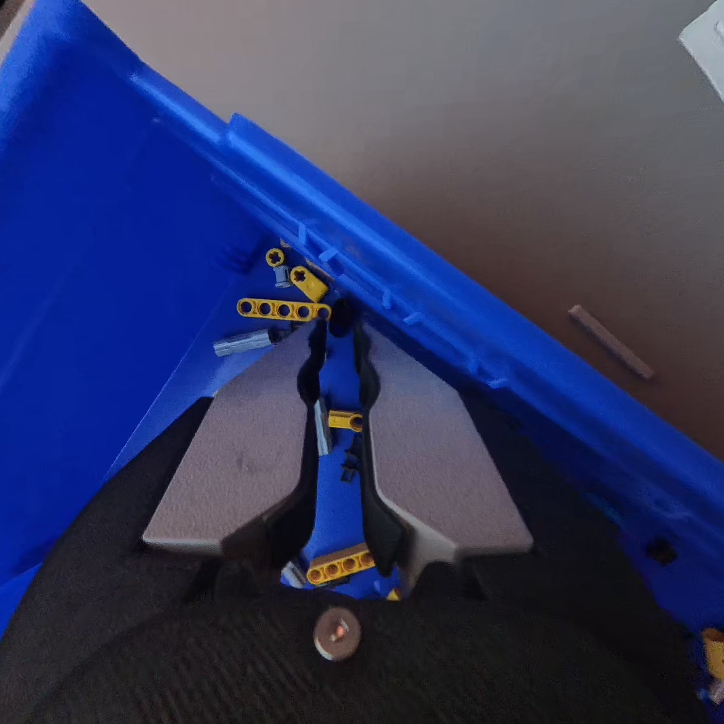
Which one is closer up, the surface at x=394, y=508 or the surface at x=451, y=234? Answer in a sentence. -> Of the surface at x=451, y=234 and the surface at x=394, y=508, the one nearer the lens is the surface at x=394, y=508.
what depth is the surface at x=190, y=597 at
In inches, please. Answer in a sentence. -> The z-distance from the camera to the surface at x=190, y=597 is 2.2 inches.
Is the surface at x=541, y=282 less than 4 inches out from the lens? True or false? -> false
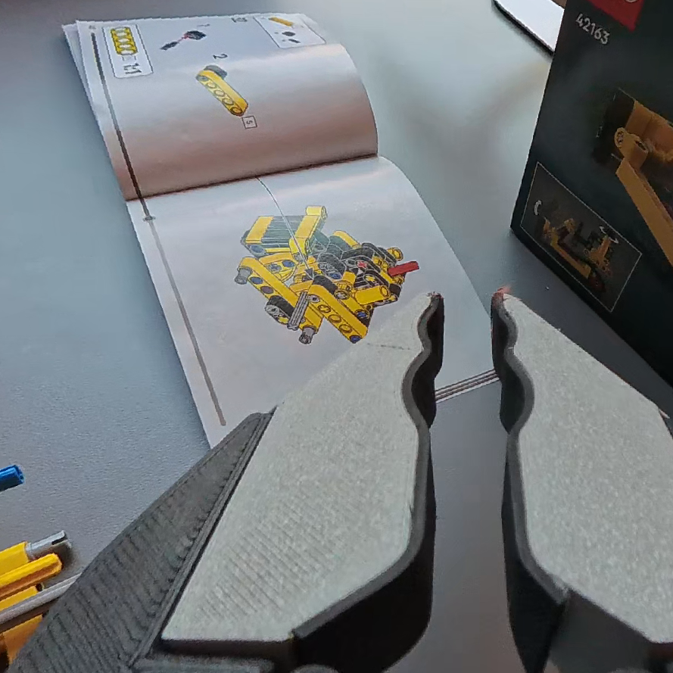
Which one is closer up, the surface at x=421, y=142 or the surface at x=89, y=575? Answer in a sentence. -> Of the surface at x=89, y=575 and the surface at x=421, y=142, the one nearer the lens is the surface at x=89, y=575.
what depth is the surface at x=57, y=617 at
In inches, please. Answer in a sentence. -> The z-distance from the camera to the surface at x=57, y=617 is 2.9 inches.
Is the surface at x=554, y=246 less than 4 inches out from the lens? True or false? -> false
